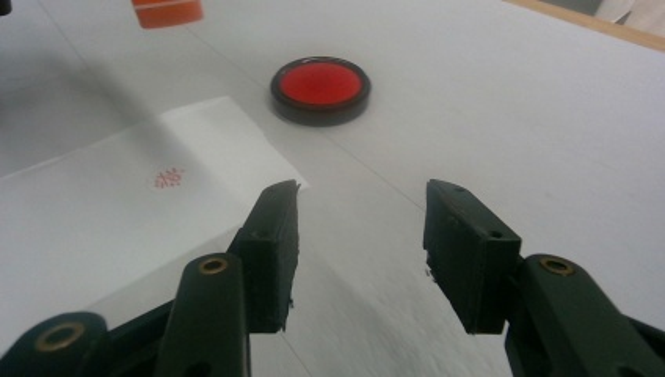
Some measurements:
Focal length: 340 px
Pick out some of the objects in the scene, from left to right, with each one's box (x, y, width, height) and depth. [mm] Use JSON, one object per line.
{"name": "white paper sheet", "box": [0, 97, 304, 256], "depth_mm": 167}
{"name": "red ink pad", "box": [271, 57, 99, 69], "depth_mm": 227}

